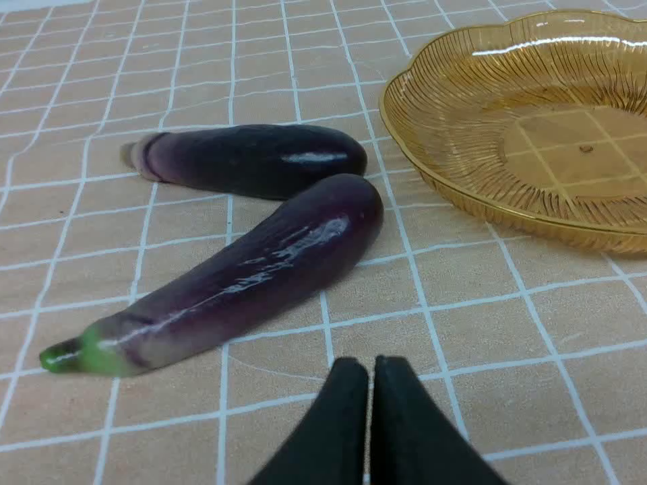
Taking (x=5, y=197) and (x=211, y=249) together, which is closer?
(x=211, y=249)

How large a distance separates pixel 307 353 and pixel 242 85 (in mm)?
274

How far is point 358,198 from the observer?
0.29 metres

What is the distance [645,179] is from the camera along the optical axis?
343 millimetres

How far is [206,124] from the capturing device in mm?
437

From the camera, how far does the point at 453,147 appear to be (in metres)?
0.38

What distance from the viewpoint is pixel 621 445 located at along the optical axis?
224 mm

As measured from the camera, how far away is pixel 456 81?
1.373ft

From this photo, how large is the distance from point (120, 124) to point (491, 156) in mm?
260

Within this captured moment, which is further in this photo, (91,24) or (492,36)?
(91,24)

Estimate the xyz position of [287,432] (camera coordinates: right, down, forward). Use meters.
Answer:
(-0.014, 0.076, 0.244)

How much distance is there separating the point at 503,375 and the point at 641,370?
5.7cm

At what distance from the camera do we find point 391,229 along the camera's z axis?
33.1 cm

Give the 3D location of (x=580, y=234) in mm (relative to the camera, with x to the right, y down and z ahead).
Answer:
(120, -4, 279)

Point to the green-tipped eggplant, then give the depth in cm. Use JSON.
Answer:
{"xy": [238, 275], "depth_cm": 27.0}

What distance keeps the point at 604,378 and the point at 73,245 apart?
10.96 inches

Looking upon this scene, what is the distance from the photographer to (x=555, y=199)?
0.34m

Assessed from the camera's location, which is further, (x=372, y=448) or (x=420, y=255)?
(x=420, y=255)
